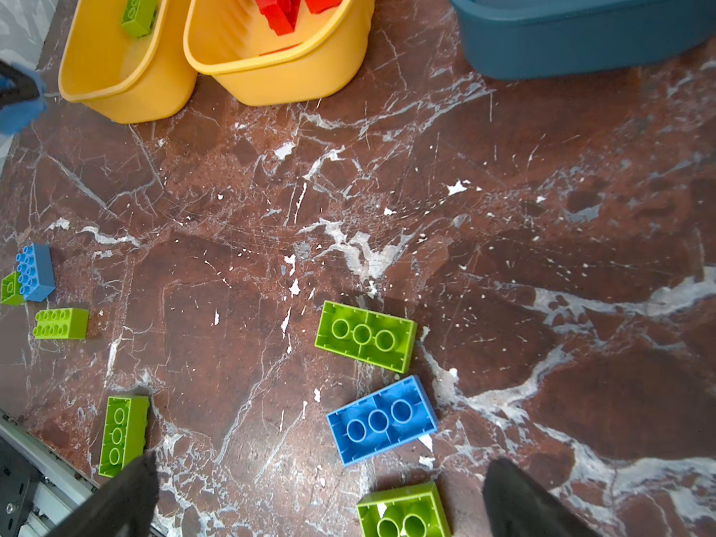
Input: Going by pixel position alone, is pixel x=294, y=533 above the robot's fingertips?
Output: nope
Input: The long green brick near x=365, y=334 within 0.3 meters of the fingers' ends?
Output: yep
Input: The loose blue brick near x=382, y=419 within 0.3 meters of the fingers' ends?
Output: yep
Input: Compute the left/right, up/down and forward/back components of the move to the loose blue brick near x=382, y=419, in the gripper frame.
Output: 0.045 meters right, 0.085 meters down, 0.094 meters forward
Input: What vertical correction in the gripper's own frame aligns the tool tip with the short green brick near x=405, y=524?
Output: 0.118 meters down
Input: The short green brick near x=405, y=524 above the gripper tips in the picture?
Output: nope
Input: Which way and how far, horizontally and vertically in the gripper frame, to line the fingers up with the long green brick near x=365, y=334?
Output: 0.037 meters right, 0.047 meters down
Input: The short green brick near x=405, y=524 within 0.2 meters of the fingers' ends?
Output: yep
